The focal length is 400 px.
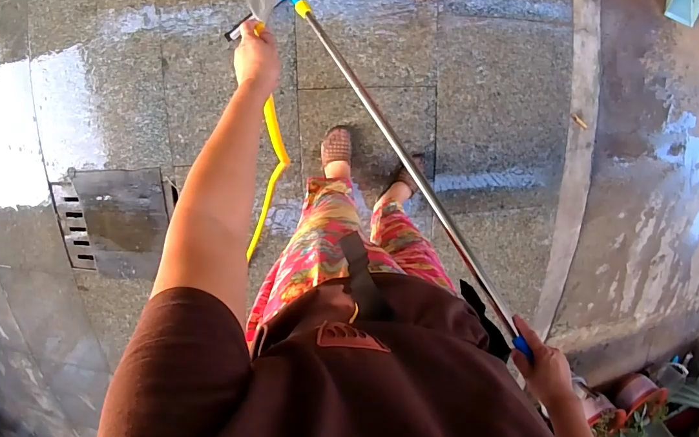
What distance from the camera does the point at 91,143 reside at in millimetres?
1184

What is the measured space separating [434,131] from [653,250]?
153.6 centimetres

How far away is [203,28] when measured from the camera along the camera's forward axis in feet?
3.540

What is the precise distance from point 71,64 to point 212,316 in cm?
130.0

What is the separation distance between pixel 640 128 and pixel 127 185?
2135 millimetres

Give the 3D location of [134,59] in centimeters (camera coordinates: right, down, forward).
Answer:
(-71.4, -49.7, 109.2)

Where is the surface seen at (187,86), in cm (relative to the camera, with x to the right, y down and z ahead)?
(-52.7, -41.1, 115.5)

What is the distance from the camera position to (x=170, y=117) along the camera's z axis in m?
1.195

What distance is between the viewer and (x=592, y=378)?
78.88 inches

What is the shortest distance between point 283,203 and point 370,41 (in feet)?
2.017

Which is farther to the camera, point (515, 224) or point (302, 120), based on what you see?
point (515, 224)

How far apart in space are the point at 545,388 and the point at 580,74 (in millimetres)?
1221

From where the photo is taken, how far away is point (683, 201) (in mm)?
1613

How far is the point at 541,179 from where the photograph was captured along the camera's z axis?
137.3 cm

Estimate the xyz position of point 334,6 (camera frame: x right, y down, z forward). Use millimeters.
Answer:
(-43, -638, 1079)

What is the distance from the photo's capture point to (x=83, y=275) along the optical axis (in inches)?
54.20

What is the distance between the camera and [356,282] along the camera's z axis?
0.460 metres

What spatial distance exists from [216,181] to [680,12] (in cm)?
203.4

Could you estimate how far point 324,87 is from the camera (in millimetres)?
1201
